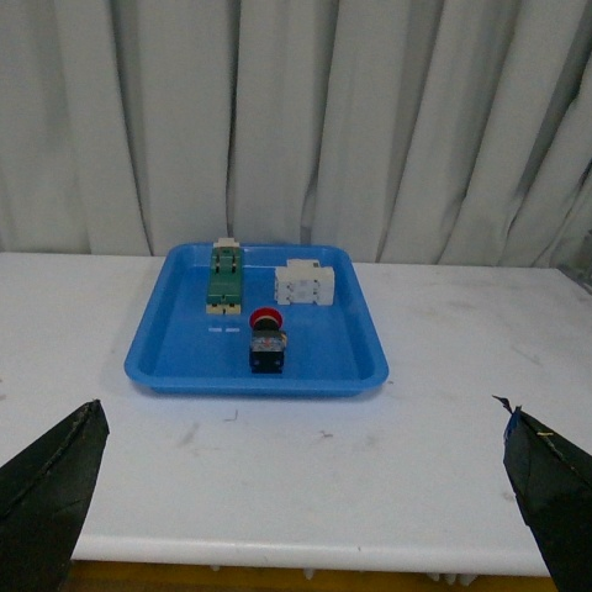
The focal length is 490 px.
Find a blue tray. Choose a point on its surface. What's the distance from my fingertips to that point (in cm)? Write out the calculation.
Where the fingertips would meet: pixel (296, 407), depth ≈ 10.2 cm
Blue tray: pixel (189, 350), depth ≈ 55.5 cm
Forward = object depth − fingertip depth = 55.5 − 10.2 = 45.3 cm
Right of the fingertips ≈ -8.1 cm
Down from the fingertips ≈ 3.2 cm
Total distance = √(forward² + right² + down²) = √(45.3² + (-8.1)² + 3.2²) = 46.1 cm
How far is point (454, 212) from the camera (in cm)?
71.1
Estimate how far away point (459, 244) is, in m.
0.732
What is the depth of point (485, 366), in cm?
54.6
